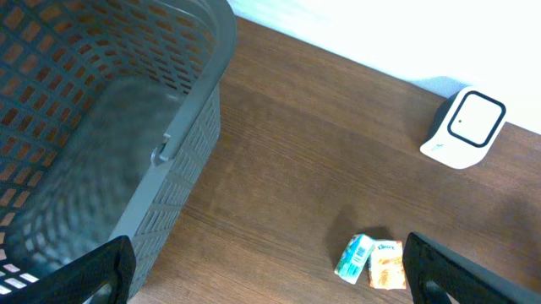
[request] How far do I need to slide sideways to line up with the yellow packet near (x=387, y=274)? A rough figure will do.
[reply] I'd say 8 inches right.
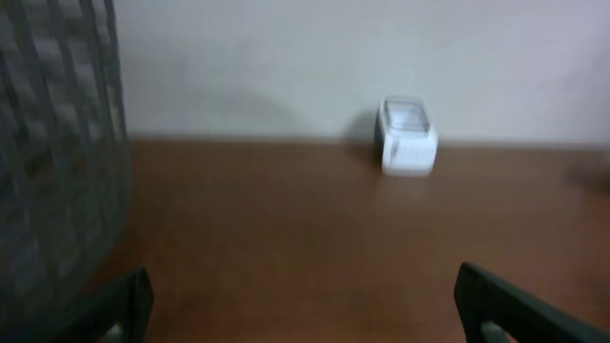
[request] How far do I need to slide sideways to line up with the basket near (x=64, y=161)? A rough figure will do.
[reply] I'd say 7 inches left.
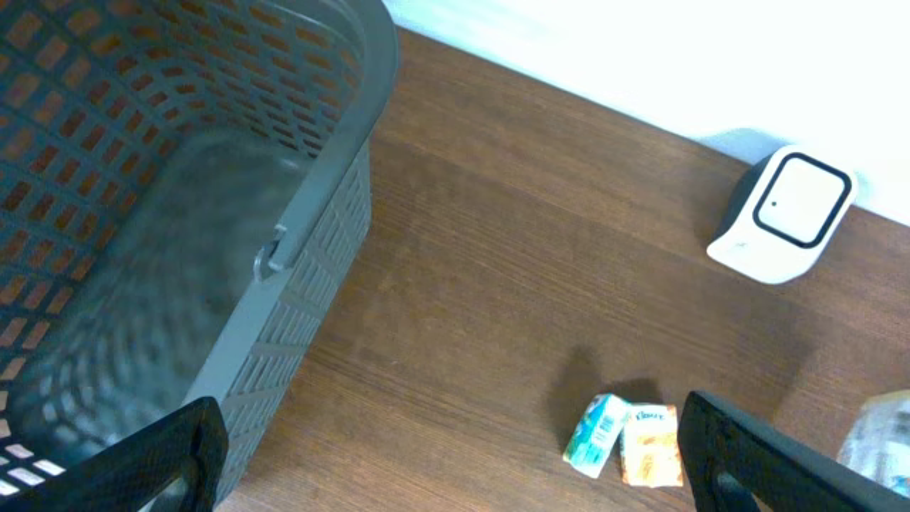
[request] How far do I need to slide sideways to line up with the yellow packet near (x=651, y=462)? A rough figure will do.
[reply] I'd say 8 inches right.
